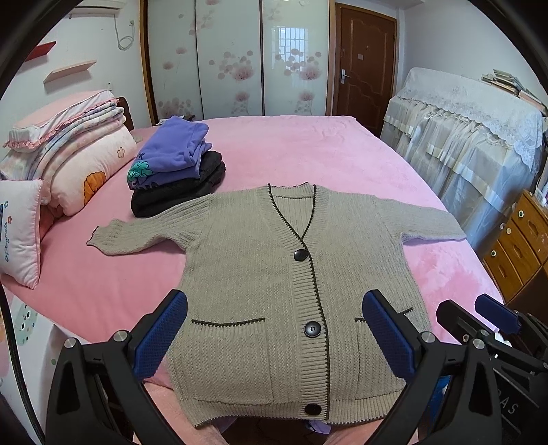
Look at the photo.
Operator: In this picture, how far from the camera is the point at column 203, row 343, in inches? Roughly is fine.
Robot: 12
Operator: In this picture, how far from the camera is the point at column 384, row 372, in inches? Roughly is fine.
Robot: 11
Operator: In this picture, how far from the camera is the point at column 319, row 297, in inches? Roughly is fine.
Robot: 15
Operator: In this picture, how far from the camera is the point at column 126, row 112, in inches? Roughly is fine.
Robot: 55
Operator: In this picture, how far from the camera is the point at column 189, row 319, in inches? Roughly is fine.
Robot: 14
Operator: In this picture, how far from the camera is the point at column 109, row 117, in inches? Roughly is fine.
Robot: 28
